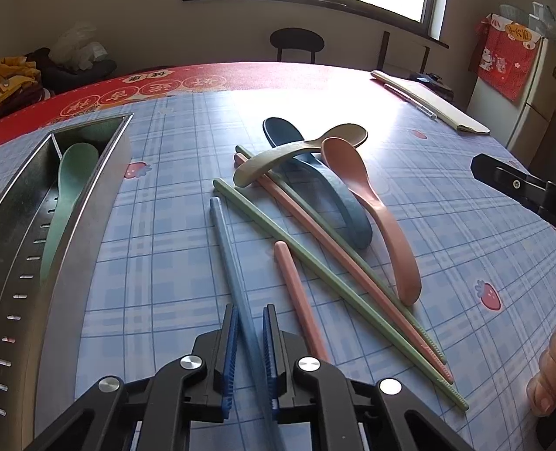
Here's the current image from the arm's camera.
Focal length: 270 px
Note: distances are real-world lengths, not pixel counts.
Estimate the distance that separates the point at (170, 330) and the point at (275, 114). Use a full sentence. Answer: The segment joining the point at (170, 330) and the point at (275, 114) has a length of 0.263 m.
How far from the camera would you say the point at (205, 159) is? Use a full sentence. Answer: The camera is separated from the point at (205, 159) by 0.219 m.
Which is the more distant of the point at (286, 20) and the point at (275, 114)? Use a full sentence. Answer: Of the pair the point at (286, 20) and the point at (275, 114), the one farther out is the point at (286, 20).
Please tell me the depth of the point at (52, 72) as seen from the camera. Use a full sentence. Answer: Looking through the camera, the point at (52, 72) is about 0.562 m away.
